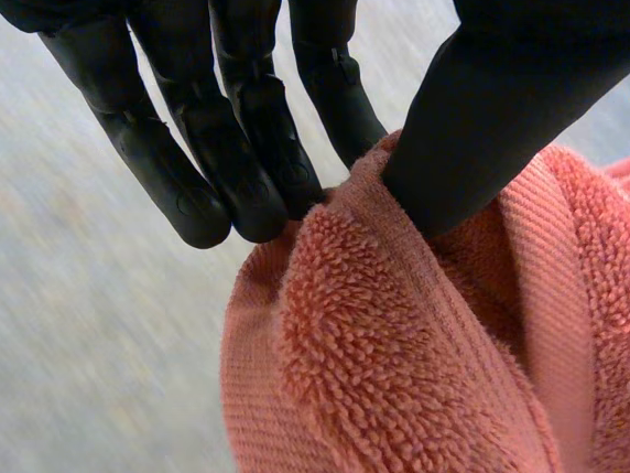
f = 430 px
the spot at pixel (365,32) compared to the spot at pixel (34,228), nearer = the spot at pixel (34,228)
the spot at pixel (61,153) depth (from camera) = 505 mm
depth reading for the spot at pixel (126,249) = 522 mm
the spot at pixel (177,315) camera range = 535 mm
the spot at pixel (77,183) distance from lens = 509 mm
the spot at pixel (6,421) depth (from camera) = 458 mm
